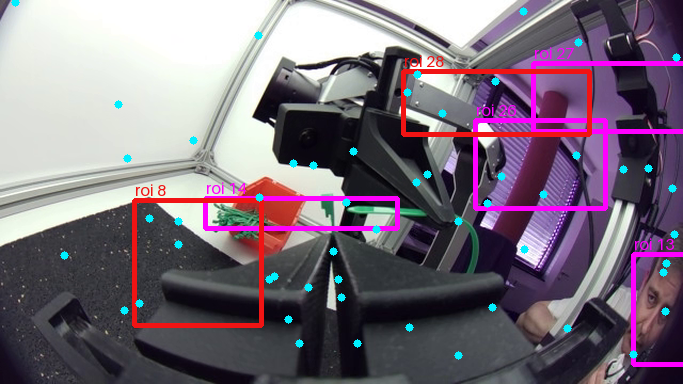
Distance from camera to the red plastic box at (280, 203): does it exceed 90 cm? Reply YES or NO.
NO
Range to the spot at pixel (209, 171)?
Around 79.3 cm
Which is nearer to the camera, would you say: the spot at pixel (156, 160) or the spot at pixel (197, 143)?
The spot at pixel (156, 160)
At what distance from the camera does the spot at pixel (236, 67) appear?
Around 75.2 cm
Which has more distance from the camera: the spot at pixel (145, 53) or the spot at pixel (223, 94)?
The spot at pixel (223, 94)
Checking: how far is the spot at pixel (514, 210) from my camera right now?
Around 182.3 cm
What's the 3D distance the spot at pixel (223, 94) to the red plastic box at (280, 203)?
Around 44.1 cm
